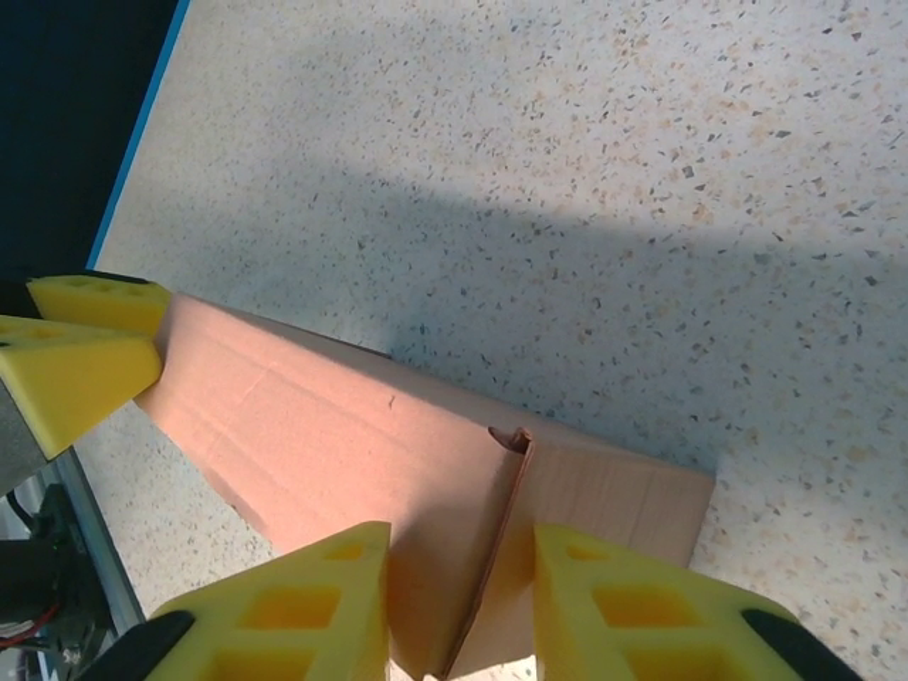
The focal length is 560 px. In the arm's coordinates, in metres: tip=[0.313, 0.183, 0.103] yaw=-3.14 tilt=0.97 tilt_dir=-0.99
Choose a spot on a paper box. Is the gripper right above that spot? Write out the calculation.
Paper box: pixel (319, 436)
Spot straight below the gripper: (464, 552)
Error right in the picture ≈ -0.033 m
Error up in the picture ≈ 0.023 m
Picture right, in the arm's axes = (cos(yaw), sin(yaw)) = (cos(-3.14), sin(-3.14)) = (-1.000, -0.002)
Picture up, in the arm's axes = (-sin(yaw), cos(yaw)) = (0.002, -1.000)
Move = error right * picture right + error up * picture up = -0.033 * (-1.000, -0.002) + 0.023 * (0.002, -1.000) = (0.033, -0.023) m
New position = tip + move = (0.313, 0.183) + (0.033, -0.023) = (0.346, 0.160) m
Length of the move = sqrt(0.033^2 + (-0.023)^2) = 0.040 m
Lined up (within 0.02 m)? 0.040 >= 0.02, so no
